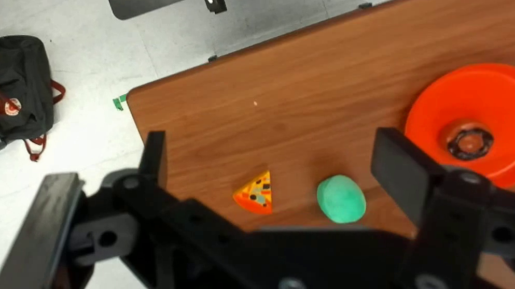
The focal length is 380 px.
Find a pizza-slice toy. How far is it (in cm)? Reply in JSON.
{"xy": [252, 197], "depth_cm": 59.8}
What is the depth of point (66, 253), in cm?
8.5
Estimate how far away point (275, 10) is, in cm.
130.0
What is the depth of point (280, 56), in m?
0.555
